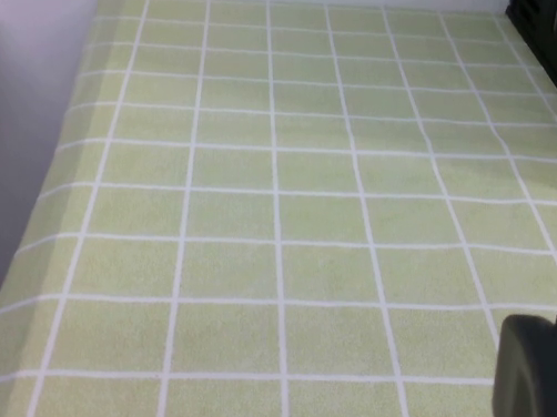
Along the camera's viewing axis, point (238, 375) is 29.0 cm out.
The estimated depth of point (352, 374) from the camera is 29.5 cm.
In the real scene, point (10, 407) and point (427, 196) are separated by 24.3 cm, point to point.
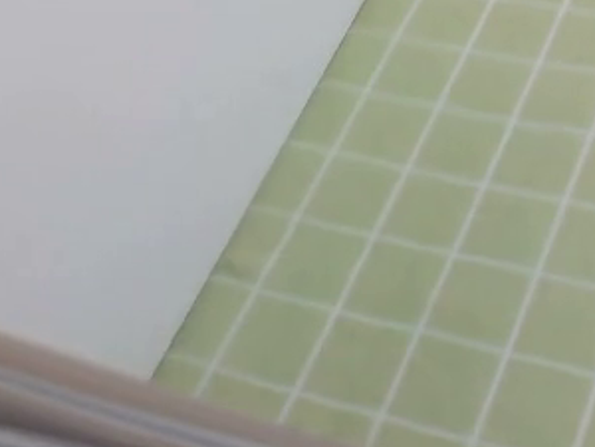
Along the camera's viewing axis, point (0, 247) is 36.7 cm out.
The estimated depth of point (52, 140) from the camera is 37.9 cm.
In the real scene, point (0, 247) and point (459, 106) are separated by 24.7 cm, point to point.
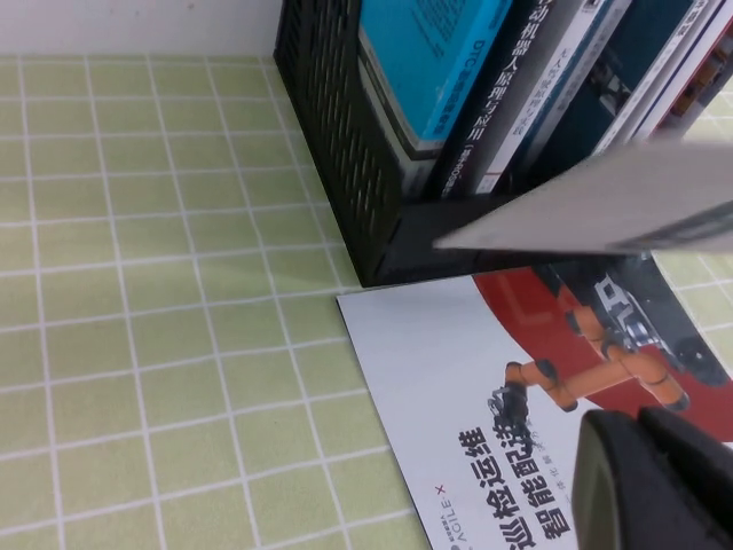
Along the camera's viewing axis, point (320, 81) is 56.7 cm out.
The estimated depth of point (175, 188) from the camera is 53.6 cm.
In the real scene, point (12, 39) and point (541, 92) are separated by 42.7 cm, point to point.
